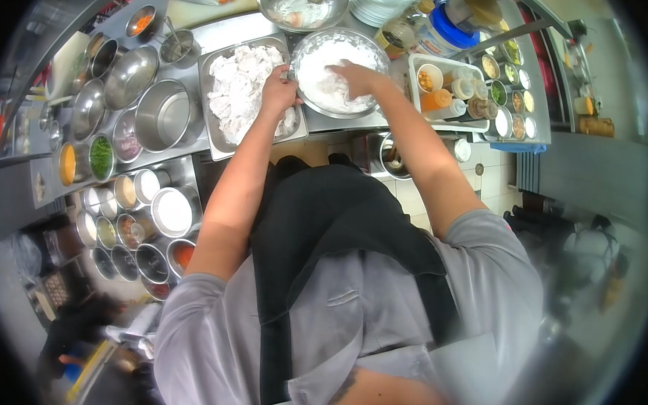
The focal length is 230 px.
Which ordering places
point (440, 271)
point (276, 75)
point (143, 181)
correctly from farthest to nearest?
point (143, 181) > point (276, 75) > point (440, 271)

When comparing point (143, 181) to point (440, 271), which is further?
point (143, 181)

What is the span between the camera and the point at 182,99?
0.555 meters

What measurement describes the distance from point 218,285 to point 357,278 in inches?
6.60

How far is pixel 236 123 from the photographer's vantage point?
0.558 m

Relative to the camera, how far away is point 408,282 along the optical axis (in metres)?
0.201

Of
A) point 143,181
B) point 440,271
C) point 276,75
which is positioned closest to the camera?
point 440,271

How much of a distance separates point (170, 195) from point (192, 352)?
1.837 feet

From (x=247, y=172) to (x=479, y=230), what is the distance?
390 mm

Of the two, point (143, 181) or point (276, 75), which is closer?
point (276, 75)

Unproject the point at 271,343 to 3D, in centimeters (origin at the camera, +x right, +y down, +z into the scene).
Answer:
(-4.7, 12.6, 16.8)

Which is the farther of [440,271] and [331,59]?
[331,59]

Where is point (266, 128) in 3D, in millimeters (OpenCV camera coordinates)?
(-112, -144, 414)

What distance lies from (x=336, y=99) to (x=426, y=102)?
259mm

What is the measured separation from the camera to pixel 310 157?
1.374 meters

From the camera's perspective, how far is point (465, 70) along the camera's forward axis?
478 millimetres

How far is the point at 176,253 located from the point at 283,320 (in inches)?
24.92

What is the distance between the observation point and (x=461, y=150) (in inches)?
52.57

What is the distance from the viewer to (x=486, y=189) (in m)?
1.700

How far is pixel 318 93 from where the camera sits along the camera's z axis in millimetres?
559

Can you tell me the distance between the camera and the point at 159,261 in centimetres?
68.7

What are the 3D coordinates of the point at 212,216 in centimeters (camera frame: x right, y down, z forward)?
(-19.7, 2.5, 36.6)

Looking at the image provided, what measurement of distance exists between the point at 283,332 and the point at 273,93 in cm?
42.8
